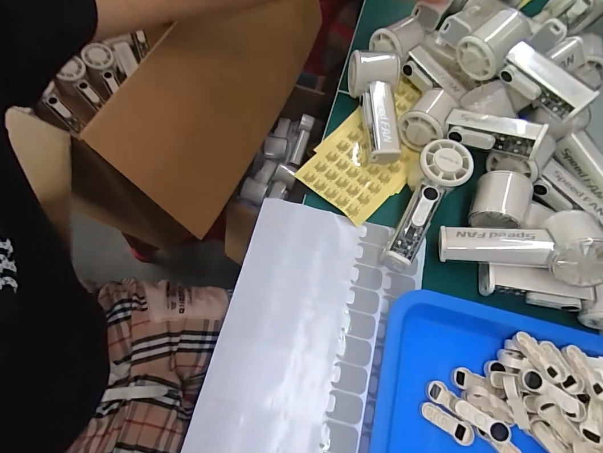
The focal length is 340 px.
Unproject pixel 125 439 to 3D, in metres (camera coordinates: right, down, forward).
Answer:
(-0.229, 0.276, 0.444)

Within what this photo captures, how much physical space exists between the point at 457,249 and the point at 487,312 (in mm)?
68

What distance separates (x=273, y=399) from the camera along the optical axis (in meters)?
0.324

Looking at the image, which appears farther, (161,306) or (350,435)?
(161,306)

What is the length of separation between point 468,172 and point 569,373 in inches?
8.56

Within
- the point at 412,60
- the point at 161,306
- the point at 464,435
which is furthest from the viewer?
the point at 161,306

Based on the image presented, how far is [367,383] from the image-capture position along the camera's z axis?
0.335 m

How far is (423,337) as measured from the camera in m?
0.344

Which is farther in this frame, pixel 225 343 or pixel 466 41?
pixel 466 41

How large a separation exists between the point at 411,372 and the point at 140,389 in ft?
1.153

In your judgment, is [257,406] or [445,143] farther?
[445,143]

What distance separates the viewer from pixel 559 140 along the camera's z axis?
0.423 m

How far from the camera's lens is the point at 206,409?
1.037 ft

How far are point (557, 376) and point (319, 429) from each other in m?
0.226

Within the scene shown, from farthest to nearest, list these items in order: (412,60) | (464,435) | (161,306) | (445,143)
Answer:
1. (161,306)
2. (412,60)
3. (445,143)
4. (464,435)

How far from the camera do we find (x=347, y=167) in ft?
1.415

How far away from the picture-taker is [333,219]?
0.402 metres

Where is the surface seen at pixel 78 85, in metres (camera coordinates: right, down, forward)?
(-0.441, -0.279, 0.675)

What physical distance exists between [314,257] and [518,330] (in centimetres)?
21.5

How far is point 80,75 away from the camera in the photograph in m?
0.689

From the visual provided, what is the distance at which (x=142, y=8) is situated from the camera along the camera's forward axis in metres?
0.312

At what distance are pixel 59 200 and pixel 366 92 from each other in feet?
1.238

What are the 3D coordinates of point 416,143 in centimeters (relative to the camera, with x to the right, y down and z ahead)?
(14.4, -10.4, 42.7)
